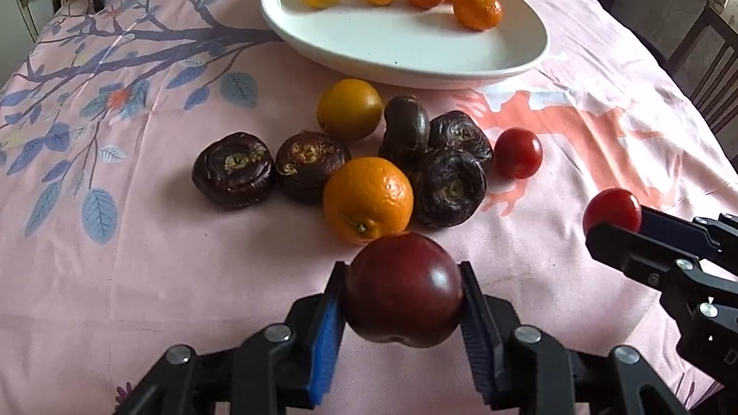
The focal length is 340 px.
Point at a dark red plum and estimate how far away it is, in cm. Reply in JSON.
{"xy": [404, 289], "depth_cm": 9.3}
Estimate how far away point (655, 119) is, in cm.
27.5
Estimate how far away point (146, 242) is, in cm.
14.2
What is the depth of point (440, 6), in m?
0.312
